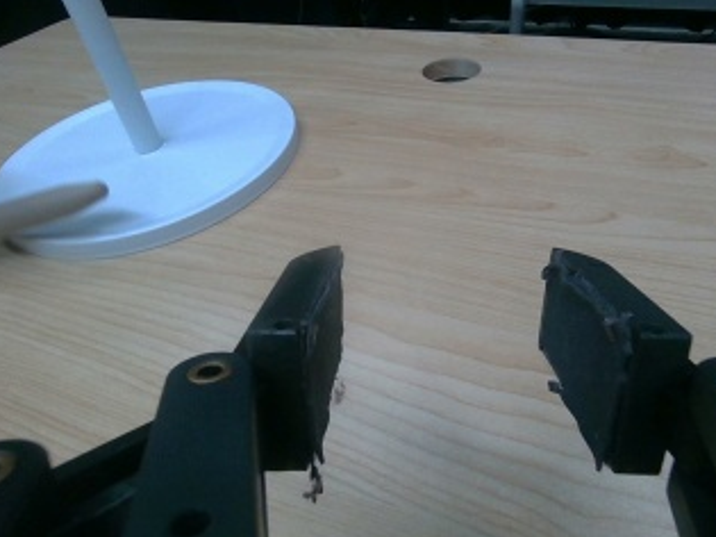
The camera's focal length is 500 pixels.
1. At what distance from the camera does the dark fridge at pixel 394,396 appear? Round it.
I can't answer that: there isn't a dark fridge in the photo.
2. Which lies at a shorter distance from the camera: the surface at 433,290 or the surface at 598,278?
The surface at 598,278
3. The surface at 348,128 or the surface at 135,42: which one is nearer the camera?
The surface at 348,128
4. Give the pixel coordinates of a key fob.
The camera can't see the key fob from here.
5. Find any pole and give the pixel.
114,62
